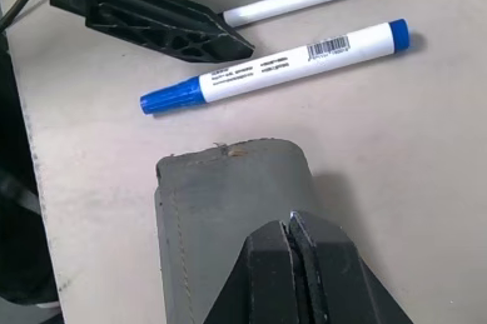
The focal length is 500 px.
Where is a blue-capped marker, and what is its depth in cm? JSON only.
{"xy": [379, 40], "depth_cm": 21.0}
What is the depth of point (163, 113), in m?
0.24
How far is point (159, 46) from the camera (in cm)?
24.1
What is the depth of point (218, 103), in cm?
23.3
